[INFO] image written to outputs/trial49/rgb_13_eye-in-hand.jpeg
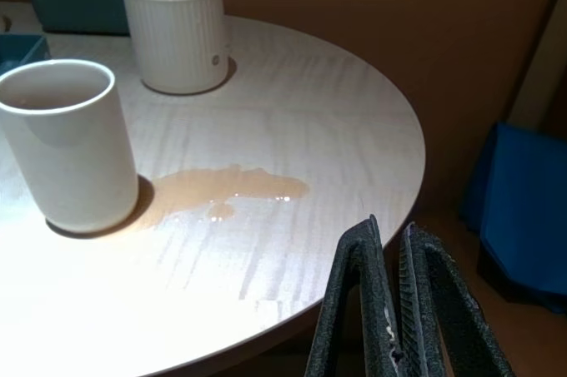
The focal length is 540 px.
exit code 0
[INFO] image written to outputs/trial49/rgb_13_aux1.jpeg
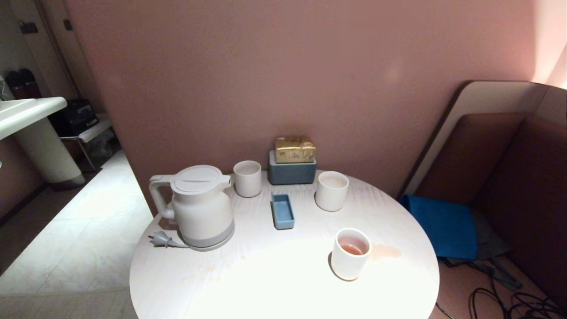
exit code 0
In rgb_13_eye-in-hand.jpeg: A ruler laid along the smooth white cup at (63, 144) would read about 116 mm.
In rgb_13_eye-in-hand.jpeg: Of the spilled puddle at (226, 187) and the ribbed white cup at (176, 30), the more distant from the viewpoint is the ribbed white cup.
